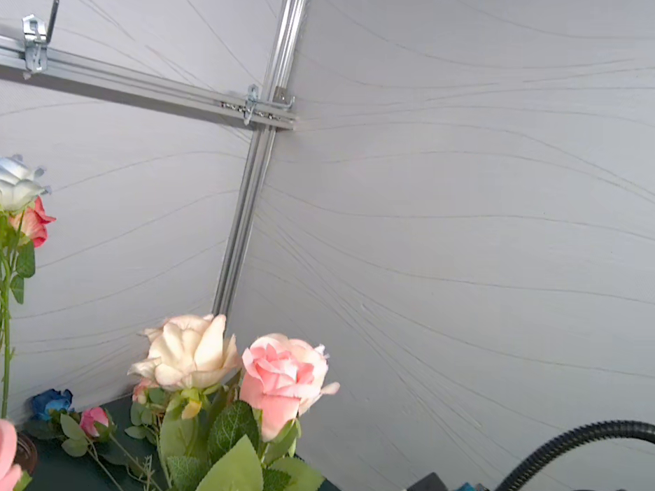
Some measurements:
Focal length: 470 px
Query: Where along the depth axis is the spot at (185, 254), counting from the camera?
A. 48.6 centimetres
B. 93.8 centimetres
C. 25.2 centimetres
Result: B
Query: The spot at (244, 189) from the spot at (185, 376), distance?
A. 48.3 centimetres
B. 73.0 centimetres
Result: B
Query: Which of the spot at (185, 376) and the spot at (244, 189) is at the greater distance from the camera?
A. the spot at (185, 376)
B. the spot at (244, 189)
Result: B
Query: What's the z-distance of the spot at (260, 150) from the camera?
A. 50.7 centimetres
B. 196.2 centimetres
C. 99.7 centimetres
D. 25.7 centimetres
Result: C
